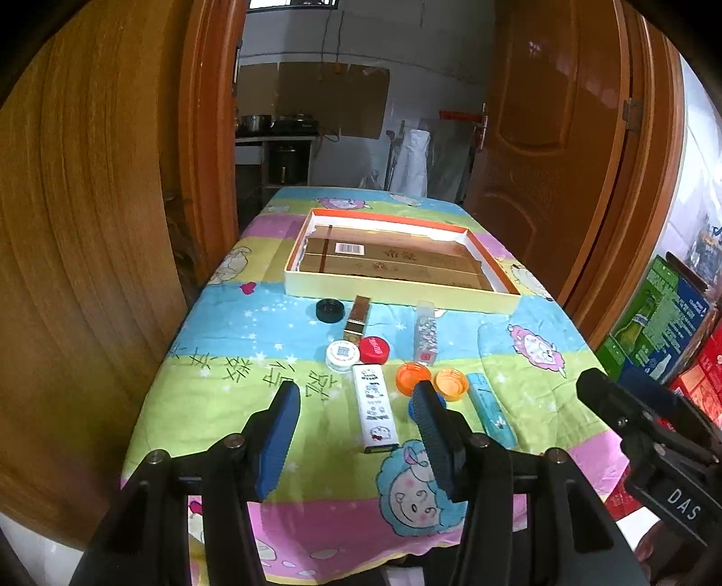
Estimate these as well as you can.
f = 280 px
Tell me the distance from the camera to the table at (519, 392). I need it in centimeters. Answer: Roughly 23.7 cm from the viewpoint.
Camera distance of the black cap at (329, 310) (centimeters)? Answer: I'd say 28.8 cm.
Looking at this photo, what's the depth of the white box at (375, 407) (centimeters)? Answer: The white box at (375, 407) sits about 20.5 cm away.
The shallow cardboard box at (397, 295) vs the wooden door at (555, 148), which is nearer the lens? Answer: The shallow cardboard box is the nearer one.
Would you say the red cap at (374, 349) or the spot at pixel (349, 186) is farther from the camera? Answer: The spot at pixel (349, 186) lies farther out.
